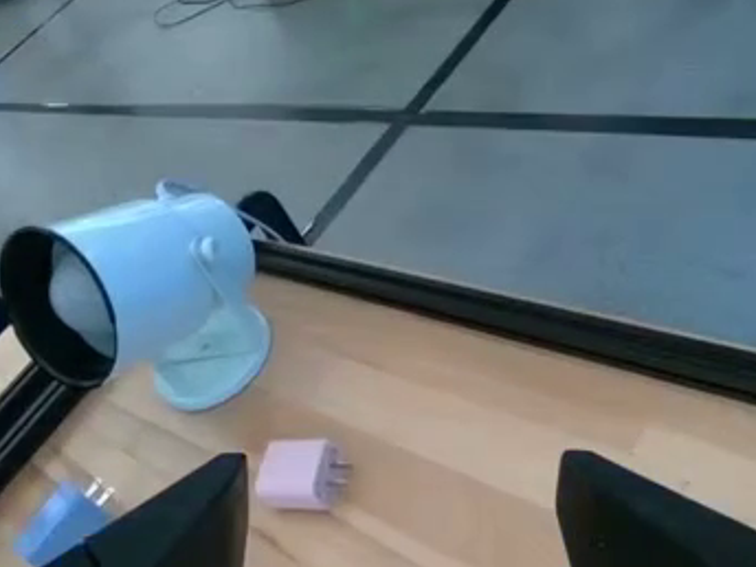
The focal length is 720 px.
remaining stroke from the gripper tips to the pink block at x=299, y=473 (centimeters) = 29.4
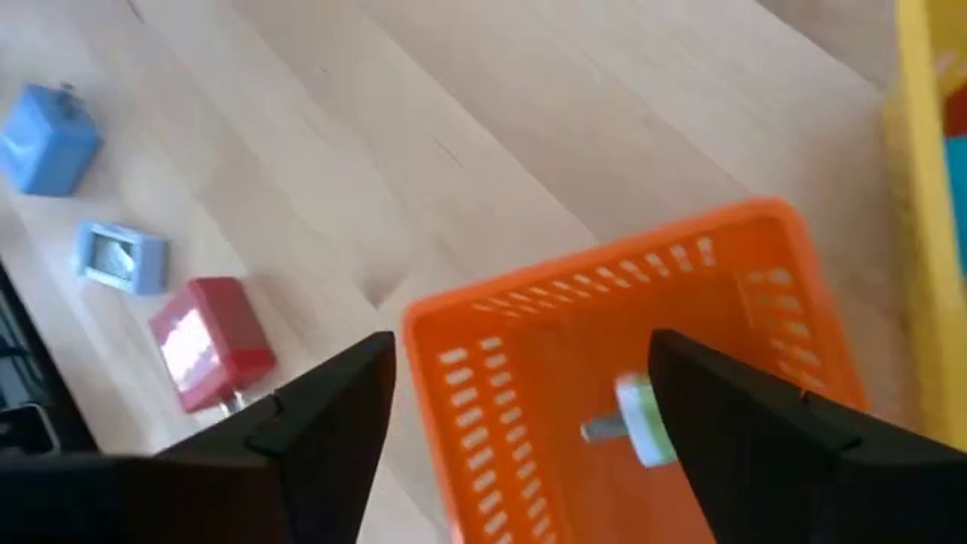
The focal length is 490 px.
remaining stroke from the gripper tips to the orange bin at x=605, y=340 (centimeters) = 7.0
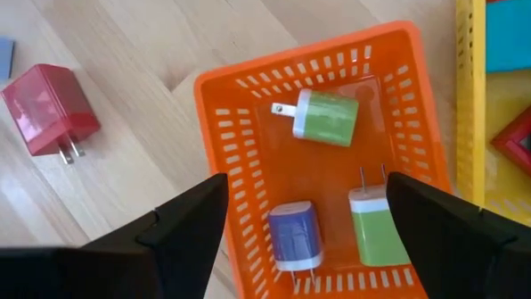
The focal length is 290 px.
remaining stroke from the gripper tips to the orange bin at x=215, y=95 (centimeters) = 6.3
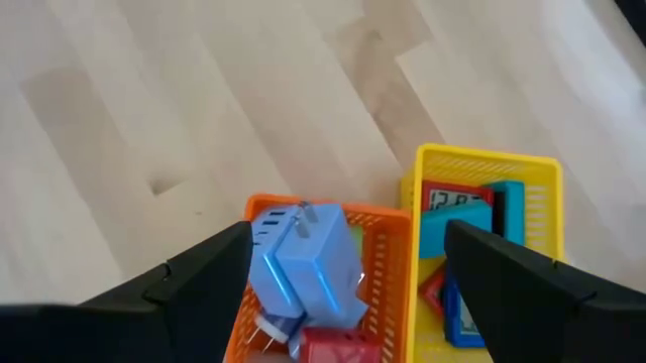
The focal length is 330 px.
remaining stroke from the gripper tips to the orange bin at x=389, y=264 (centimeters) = 10.8
